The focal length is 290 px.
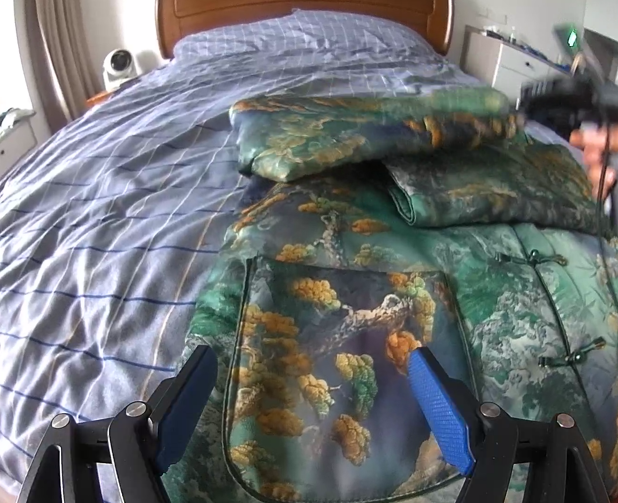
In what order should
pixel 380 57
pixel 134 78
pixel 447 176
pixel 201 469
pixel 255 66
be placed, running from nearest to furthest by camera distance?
pixel 201 469 < pixel 447 176 < pixel 255 66 < pixel 380 57 < pixel 134 78

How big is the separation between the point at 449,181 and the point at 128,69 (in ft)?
7.04

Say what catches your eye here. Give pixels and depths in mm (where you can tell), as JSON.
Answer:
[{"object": "sleeve", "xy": [360, 135]}, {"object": "large green jacket", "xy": [407, 300], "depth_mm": 166}, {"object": "blue checked bed", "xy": [78, 224], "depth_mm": 254}, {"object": "wooden headboard", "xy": [305, 3]}]

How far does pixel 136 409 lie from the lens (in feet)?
0.21

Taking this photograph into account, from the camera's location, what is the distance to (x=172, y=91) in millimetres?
618

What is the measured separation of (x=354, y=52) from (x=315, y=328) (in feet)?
4.25

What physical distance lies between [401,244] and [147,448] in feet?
0.62

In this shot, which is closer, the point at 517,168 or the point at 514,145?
the point at 517,168

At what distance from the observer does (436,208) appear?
0.21 m

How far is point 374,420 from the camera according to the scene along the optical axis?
120 millimetres

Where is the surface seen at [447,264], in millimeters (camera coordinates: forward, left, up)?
(187, -97, -8)

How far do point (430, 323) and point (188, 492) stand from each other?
15.7 cm

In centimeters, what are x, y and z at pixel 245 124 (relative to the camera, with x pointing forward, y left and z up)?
(25.5, 6.1, 12.2)

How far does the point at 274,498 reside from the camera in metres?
0.09

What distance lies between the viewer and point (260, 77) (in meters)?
0.67

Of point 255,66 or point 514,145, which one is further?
point 255,66

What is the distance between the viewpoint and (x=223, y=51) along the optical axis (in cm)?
110.1

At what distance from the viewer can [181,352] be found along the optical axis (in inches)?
6.55
